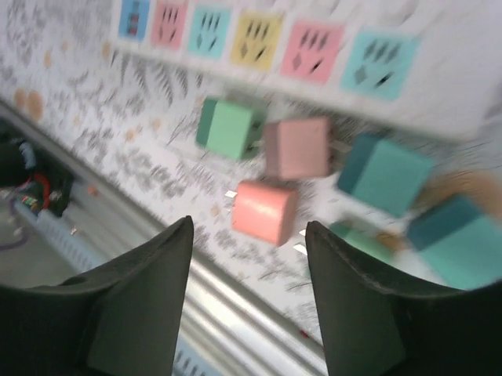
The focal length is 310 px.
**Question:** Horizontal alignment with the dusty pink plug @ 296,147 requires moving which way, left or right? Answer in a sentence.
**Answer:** To center on the dusty pink plug @ 296,147, the arm must translate right.

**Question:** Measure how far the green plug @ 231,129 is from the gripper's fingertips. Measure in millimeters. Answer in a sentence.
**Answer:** The distance from the fingertips to the green plug @ 231,129 is 105 mm.

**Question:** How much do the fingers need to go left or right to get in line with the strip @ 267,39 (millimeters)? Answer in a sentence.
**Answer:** In the left-right direction, the strip @ 267,39 is displaced from the claw by 11 mm to the right.

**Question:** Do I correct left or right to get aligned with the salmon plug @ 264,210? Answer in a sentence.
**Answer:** To grasp the salmon plug @ 264,210, the jaws have to slide right.

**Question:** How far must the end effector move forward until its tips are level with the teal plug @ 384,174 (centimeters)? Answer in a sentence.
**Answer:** For the fingertips to be even with the teal plug @ 384,174, the arm must advance 4.2 cm.

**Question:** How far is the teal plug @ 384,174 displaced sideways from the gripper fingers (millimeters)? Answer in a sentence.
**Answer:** The left/right gap between the gripper fingers and the teal plug @ 384,174 measures 80 mm to the right.

